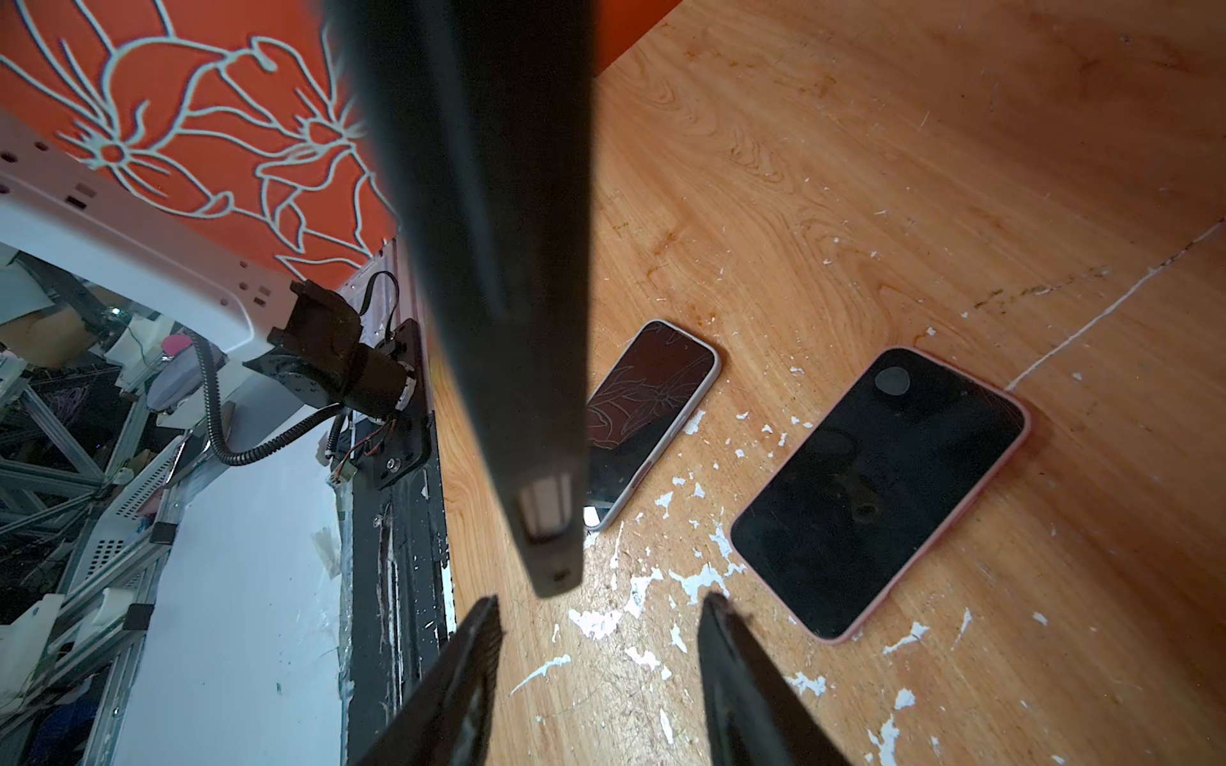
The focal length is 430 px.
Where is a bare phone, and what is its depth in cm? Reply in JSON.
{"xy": [891, 466], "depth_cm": 22.6}
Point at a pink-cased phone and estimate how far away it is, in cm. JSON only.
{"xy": [964, 503], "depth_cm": 20.6}
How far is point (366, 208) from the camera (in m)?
0.65
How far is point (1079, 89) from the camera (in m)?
0.27
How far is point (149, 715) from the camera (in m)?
0.47
